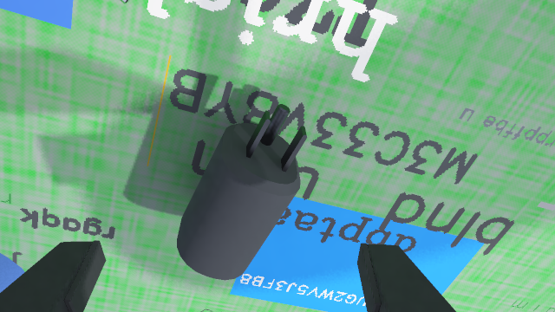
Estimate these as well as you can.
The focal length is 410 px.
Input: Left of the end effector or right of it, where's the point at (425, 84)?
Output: Right
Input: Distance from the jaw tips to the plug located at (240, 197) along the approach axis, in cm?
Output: 2.6 cm
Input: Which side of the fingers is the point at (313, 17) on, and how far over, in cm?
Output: 2.3 cm to the right
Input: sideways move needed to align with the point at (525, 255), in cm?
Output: 13.2 cm to the right
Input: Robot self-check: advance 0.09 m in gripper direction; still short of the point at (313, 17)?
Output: No
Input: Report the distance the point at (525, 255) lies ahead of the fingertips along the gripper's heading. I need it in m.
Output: 0.067 m
